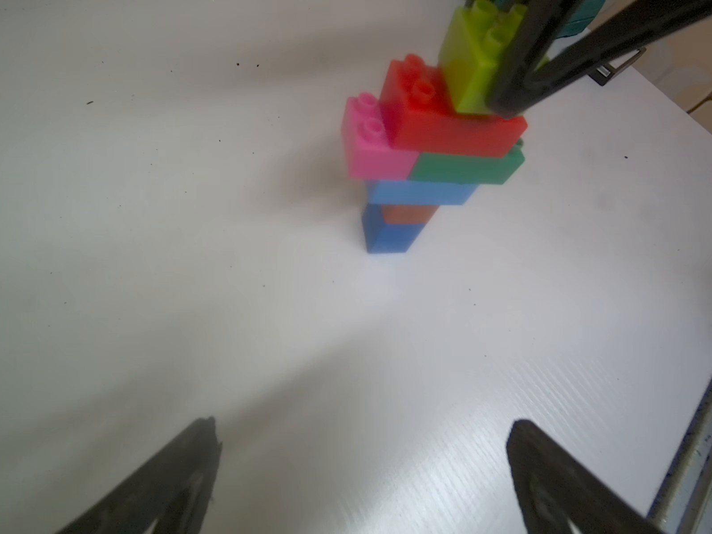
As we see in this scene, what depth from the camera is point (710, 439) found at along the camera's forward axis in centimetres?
21.1

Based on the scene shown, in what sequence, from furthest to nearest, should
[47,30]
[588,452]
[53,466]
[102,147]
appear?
[47,30] → [102,147] → [588,452] → [53,466]

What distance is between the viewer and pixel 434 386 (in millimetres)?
189

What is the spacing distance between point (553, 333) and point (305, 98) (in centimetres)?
27.6

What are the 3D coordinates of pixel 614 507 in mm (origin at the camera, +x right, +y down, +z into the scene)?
(53, 46, 60)

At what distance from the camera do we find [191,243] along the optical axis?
0.20m

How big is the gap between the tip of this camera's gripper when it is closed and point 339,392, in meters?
0.09

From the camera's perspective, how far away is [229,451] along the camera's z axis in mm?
156

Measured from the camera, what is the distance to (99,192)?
0.20 m

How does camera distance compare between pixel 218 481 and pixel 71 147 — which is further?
pixel 71 147

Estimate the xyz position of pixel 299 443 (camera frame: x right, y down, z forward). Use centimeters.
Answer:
(-3.0, 9.0, 16.3)

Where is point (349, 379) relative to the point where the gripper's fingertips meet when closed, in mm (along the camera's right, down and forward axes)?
(-6, 14, 85)

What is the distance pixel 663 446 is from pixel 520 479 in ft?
0.70

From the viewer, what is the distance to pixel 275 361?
0.582 ft

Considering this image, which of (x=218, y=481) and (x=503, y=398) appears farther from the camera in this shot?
(x=503, y=398)

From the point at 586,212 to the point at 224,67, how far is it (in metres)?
0.36

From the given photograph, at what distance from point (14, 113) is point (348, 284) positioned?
0.833 ft

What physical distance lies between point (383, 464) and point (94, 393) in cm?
15.5

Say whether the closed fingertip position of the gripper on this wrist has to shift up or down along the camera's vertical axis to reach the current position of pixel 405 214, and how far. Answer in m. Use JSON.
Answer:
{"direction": "up", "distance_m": 0.080}

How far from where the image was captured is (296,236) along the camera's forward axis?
0.698 feet

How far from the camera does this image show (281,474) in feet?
0.51

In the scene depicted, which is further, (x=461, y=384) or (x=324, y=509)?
(x=461, y=384)

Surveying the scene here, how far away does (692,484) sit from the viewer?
0.643 feet

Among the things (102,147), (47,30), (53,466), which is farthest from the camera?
(47,30)

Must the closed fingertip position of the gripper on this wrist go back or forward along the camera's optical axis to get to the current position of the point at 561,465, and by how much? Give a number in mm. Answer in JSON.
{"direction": "back", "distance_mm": 24}

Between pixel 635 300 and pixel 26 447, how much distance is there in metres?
0.41

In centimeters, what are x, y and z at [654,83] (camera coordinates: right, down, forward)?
(49.1, -28.2, 47.4)
